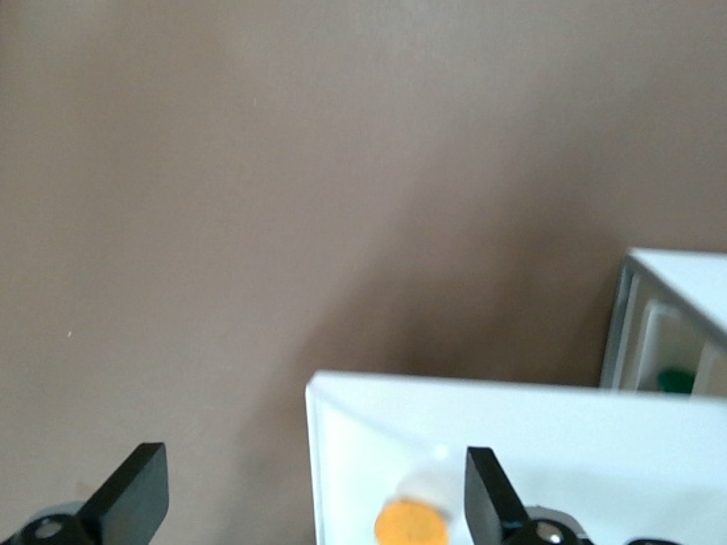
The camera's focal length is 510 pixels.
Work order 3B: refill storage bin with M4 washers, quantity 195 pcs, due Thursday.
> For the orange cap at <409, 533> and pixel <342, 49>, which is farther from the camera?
pixel <342, 49>
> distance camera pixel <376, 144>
approx. 42.9 centimeters
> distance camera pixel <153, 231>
approx. 48.6 centimeters
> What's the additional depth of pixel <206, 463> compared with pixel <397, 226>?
approx. 12.1 centimeters
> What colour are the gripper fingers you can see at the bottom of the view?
They are black.
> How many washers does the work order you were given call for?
195 pcs
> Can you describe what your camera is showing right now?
I see a plain brownish surface with two open, pale containers at the lower right, one holding an item with a round orange top and the other holding something dark green, with my black gripper fingers at the bottom edge.
